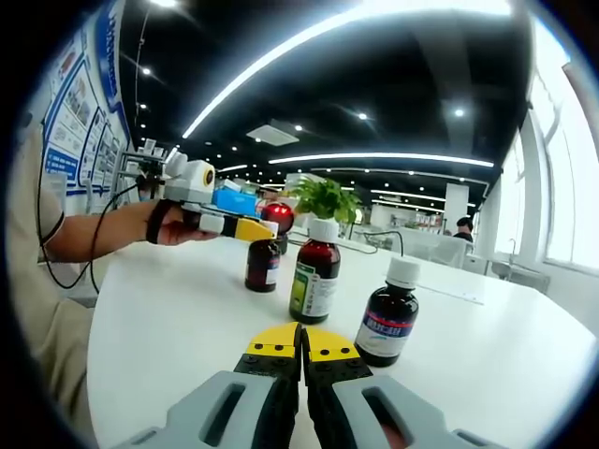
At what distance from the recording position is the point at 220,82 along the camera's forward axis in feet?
7.60

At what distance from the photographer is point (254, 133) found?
12.962ft

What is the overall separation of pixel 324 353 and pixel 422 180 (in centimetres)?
552.5

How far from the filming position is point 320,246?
0.20 m

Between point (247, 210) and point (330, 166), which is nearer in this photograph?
point (247, 210)

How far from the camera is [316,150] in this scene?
4504 mm

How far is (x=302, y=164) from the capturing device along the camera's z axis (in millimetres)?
5125

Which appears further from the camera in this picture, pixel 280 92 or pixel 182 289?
pixel 280 92

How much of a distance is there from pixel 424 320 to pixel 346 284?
0.17 metres

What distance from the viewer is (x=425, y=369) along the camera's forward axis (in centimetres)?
12.9

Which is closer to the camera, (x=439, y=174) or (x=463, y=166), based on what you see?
(x=463, y=166)

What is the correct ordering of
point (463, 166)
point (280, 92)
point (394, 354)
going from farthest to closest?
point (463, 166) > point (280, 92) > point (394, 354)

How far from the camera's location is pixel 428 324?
22.5 cm

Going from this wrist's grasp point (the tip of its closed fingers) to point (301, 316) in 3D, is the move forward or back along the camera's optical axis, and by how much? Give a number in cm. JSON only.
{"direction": "forward", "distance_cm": 7.4}

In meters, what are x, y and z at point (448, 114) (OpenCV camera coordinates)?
(2.164, -1.777, 2.069)

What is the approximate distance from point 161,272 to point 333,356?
11.31 inches

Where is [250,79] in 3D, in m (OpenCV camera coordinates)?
(-0.895, -2.328, 2.317)

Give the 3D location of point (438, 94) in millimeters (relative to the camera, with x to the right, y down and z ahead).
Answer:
(1788, -1866, 1774)

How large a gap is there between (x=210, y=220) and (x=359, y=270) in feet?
1.27

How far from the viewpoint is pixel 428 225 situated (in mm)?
4369

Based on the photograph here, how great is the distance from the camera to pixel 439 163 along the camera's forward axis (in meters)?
3.61

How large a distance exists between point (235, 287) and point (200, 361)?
159 mm

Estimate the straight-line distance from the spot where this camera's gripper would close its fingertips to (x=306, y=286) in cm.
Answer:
7.1

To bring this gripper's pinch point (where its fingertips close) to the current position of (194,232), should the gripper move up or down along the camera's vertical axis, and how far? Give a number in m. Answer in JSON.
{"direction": "up", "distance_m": 0.052}

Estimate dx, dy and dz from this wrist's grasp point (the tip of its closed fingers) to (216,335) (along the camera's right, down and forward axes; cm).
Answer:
(-9.6, 4.2, 2.2)

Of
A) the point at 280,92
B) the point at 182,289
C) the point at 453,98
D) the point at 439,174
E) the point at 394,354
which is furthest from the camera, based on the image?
the point at 439,174

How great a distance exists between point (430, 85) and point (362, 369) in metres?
3.01
